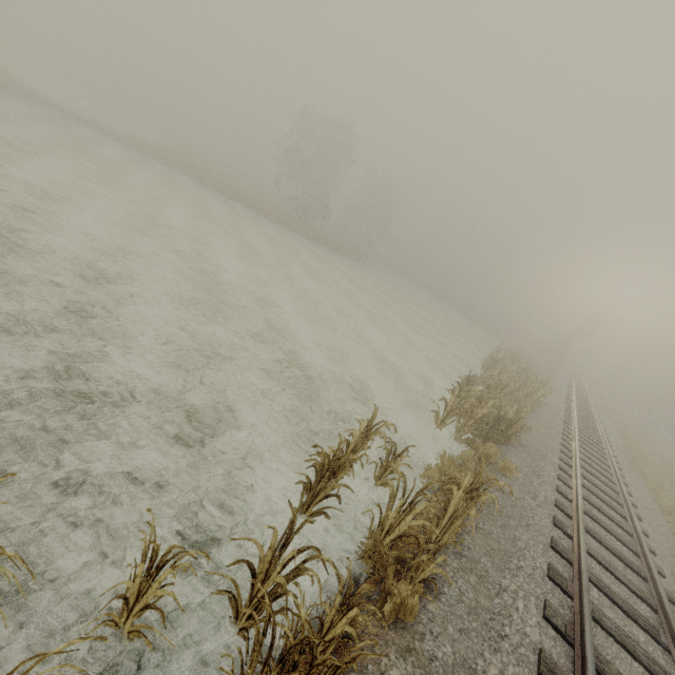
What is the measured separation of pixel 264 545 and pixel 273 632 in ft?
7.32

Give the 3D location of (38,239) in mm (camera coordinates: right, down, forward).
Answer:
(-7406, -2416, 8359)

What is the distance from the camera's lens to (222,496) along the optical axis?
489cm

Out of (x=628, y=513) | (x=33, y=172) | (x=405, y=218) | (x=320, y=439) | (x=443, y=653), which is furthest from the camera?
(x=405, y=218)

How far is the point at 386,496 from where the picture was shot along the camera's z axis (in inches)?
265

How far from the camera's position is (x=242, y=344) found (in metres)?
9.11

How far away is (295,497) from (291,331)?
6.81m

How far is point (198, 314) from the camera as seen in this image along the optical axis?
9.31m

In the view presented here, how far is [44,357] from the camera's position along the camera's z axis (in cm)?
541

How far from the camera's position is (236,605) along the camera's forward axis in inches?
135

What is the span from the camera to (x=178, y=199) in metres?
20.5

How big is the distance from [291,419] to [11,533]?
4.58m

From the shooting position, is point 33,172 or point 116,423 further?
point 33,172

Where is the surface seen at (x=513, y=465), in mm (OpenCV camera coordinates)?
(4354, 3177, 8367)

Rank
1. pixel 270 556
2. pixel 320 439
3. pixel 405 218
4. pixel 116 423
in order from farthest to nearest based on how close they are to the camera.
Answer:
pixel 405 218 > pixel 320 439 > pixel 116 423 > pixel 270 556

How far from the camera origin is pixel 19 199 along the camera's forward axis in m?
9.69

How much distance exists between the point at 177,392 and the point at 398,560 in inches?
183

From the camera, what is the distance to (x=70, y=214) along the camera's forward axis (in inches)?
419

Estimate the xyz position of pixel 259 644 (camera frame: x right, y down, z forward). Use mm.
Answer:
(-590, 2341, 2570)

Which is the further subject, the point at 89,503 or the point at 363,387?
the point at 363,387

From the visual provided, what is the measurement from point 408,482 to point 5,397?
7142 millimetres
